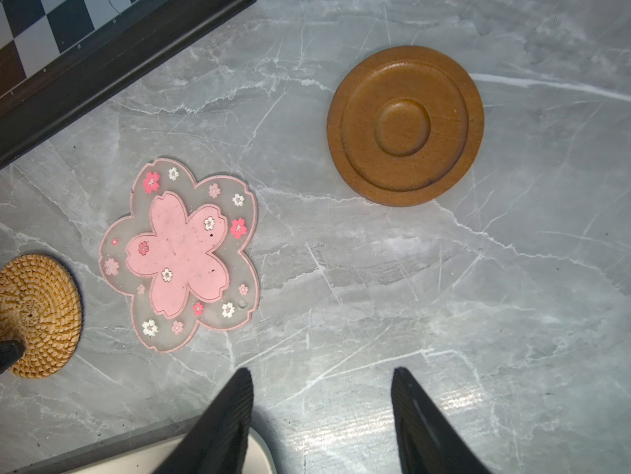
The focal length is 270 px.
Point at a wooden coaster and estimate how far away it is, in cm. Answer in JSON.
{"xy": [405, 114], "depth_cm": 19.8}
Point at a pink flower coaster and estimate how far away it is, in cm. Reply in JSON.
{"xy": [174, 260], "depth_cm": 22.8}
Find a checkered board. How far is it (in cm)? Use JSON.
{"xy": [11, 36], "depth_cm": 22.1}
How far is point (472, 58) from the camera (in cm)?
19.7
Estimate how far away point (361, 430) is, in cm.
20.0
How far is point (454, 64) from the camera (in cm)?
18.8
